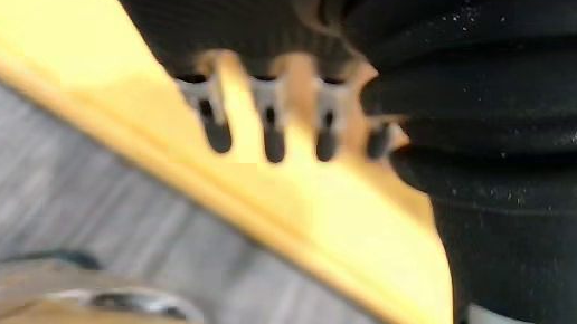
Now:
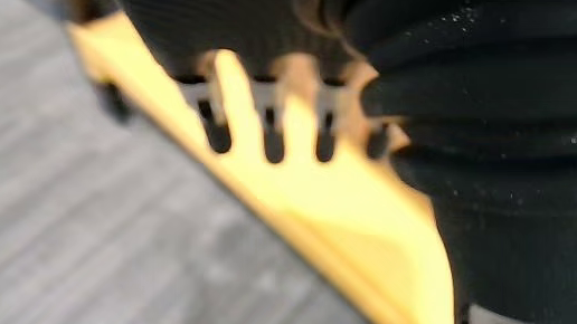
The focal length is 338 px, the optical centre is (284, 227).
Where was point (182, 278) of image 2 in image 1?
[12, 235]
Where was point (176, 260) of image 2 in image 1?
out of view
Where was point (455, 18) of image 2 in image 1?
on the gripper
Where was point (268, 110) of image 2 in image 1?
on the gripper
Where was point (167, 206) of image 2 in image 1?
out of view
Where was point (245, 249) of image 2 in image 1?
[92, 190]
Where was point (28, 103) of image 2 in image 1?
out of view
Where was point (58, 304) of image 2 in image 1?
out of view
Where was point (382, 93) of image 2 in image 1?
on the gripper
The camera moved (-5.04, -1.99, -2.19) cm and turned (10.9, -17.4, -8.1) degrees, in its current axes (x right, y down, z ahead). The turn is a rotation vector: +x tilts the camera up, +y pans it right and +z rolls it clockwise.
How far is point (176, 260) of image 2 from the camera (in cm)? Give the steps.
Match in image 1: out of view, so can't triangulate
Depth: about 57.9 cm
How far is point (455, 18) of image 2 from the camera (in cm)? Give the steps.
Match in image 1: it moves with the camera, so can't triangulate
Depth: about 5.0 cm
